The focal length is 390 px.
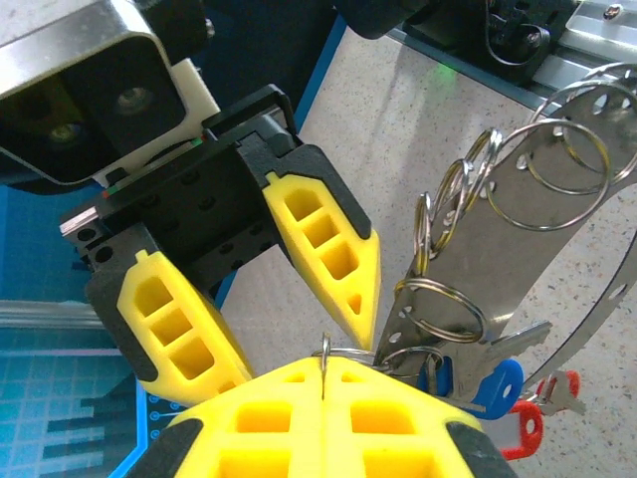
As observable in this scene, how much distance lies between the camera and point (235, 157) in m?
0.14

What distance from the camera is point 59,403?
678mm

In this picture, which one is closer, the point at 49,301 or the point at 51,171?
the point at 51,171

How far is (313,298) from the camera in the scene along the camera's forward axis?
0.55 meters

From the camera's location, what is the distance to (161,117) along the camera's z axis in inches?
4.16

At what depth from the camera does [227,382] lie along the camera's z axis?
0.11 m

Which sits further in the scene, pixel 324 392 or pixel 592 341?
pixel 592 341

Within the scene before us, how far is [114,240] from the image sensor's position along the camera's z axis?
0.420 ft

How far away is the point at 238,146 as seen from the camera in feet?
0.45

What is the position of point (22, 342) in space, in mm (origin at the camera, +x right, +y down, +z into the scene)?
(-566, 198, 733)

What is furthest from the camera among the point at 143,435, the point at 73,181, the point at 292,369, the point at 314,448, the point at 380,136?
the point at 143,435

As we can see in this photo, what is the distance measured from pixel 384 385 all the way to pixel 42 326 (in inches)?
35.74

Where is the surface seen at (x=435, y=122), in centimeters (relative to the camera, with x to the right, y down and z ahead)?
(12.2, -12.1, 40.4)

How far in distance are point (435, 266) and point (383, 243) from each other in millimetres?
338

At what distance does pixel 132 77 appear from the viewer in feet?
0.29

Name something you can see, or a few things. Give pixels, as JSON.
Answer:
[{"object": "keyring", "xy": [498, 239]}]

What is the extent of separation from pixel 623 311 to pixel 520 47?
22.1 cm

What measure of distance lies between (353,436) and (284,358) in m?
0.56
